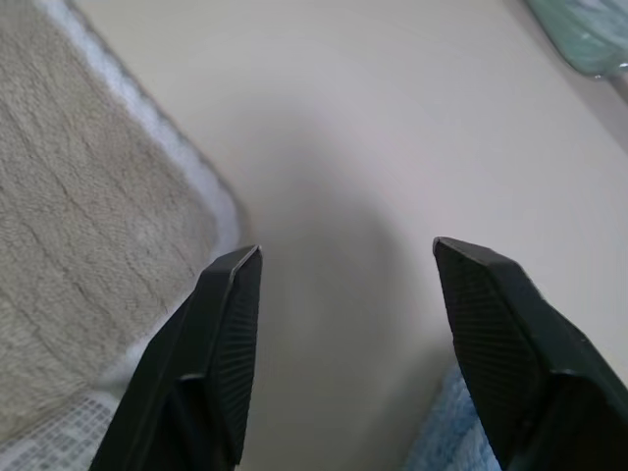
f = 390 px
### The spot at pixel (113, 26) closer than the spot at pixel (50, 295)?
no

### What is the true 3D distance from the spot at pixel (113, 26) to the spot at pixel (108, 230)? [meters] Number only.
0.084

### dist the spot at pixel (50, 295) to the spot at pixel (117, 288)? [meters] Number only.
0.016

### Of the two, the spot at pixel (152, 352) and the spot at pixel (31, 186), which one is farther back?
spot at pixel (31, 186)

